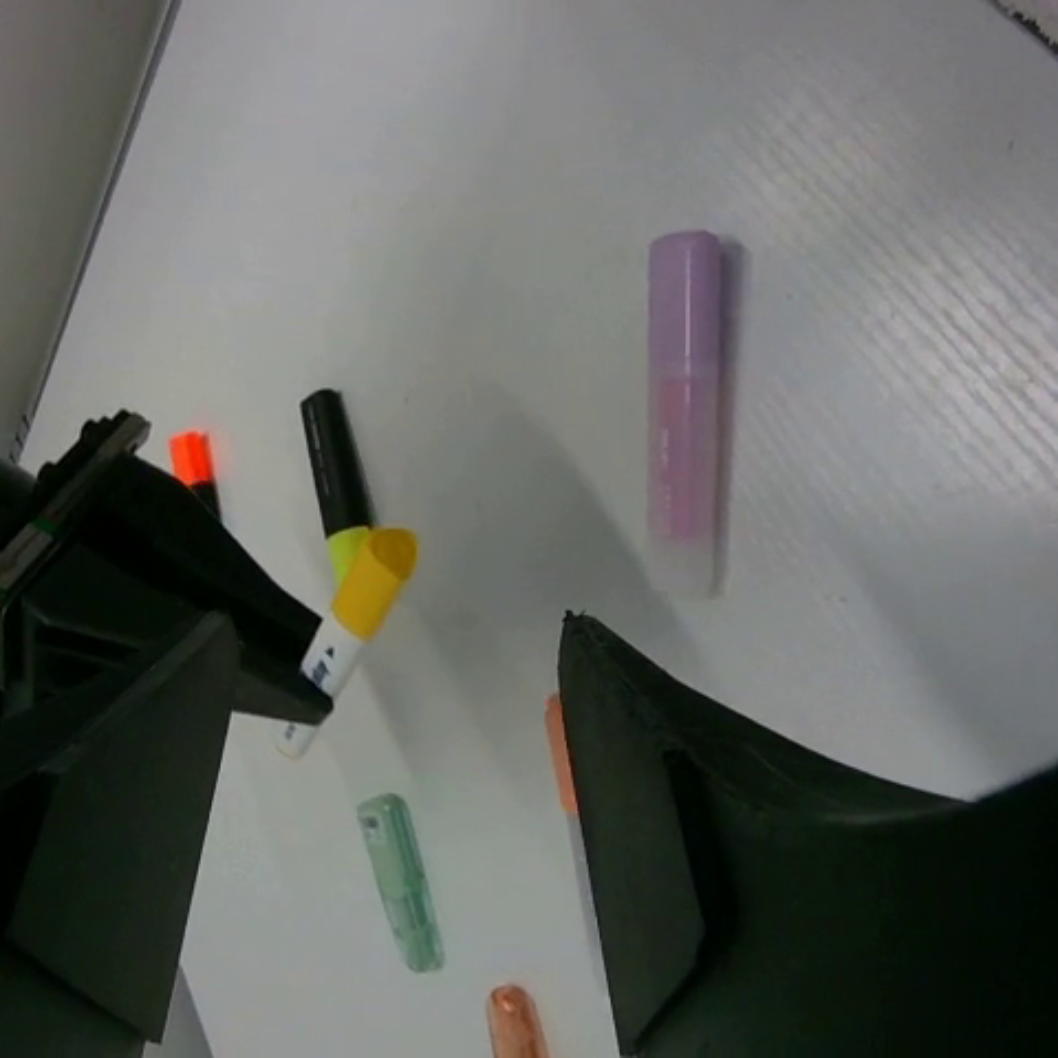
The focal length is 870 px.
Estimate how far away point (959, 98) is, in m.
0.227
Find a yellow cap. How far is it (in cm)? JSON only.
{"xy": [373, 578], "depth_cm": 18.9}
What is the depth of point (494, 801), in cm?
37.8
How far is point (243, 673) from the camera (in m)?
0.220
